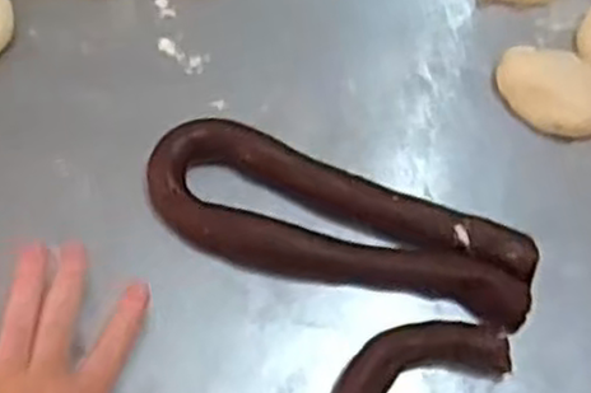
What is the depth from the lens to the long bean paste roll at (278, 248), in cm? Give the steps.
Opposite edges: (148, 159), (528, 309)
Physical size across the line of sight ~ 25.6 cm
Size in the image = sqrt((528 - 148)**2 + (309 - 159)**2) = 409 px
Focal length ~ 930 px
Depth = focal length * physical size / size in the image = 930 * 25.6 / 409 = 58.2 cm
